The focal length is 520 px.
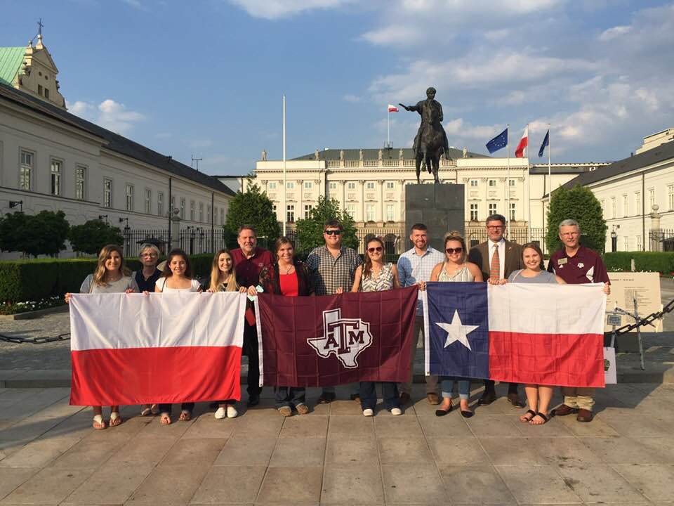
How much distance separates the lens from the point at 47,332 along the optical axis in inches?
430

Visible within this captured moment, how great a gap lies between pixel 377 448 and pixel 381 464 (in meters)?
0.35

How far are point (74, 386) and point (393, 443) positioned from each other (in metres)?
3.16

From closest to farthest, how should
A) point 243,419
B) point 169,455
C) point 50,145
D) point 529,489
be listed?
point 529,489 < point 169,455 < point 243,419 < point 50,145

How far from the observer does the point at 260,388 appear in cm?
571

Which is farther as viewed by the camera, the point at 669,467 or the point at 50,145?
the point at 50,145

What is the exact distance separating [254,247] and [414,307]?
6.19ft

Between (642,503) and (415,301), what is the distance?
2.62m

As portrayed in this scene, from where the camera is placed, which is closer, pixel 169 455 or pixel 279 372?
pixel 169 455

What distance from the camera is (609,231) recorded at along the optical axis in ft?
193

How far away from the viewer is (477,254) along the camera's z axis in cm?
606

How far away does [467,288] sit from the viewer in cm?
536

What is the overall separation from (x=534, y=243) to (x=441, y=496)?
278cm

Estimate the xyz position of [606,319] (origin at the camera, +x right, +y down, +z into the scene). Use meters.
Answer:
(3.49, 0.86, 6.69)

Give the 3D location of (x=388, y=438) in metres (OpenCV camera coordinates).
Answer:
(0.46, 1.64, 4.56)

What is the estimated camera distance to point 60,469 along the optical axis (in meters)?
3.97

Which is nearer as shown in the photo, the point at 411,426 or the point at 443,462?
the point at 443,462

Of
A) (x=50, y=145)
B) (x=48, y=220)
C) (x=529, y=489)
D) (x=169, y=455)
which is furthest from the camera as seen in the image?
(x=50, y=145)

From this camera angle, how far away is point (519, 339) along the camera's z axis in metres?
5.29

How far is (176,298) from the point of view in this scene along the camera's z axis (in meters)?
5.27

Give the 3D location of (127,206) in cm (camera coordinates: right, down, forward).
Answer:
(-1876, -412, 4619)

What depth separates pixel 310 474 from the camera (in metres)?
3.81

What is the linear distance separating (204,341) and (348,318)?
1.49 metres
